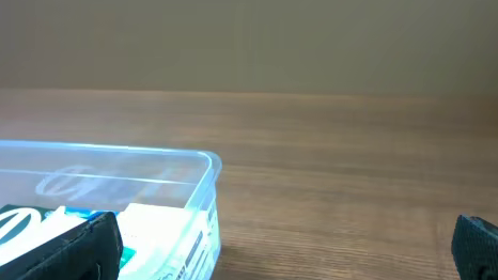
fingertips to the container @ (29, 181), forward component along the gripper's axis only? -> Around 192 mm
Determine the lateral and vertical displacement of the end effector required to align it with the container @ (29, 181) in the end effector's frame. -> Left: 255 mm / down: 131 mm
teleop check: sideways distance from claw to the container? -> Left: 255 mm
